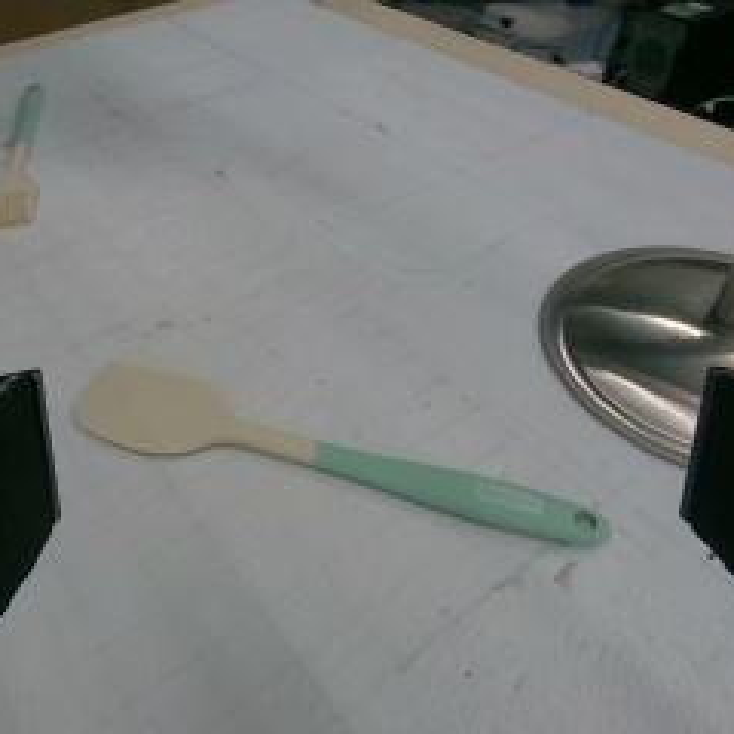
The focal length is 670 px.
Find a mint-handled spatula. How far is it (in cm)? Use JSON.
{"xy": [154, 411], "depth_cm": 27.6}
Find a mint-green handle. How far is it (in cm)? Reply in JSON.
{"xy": [493, 503], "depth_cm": 23.1}
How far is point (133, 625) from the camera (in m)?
0.212
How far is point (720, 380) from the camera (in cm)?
8.5
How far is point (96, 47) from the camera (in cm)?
59.2
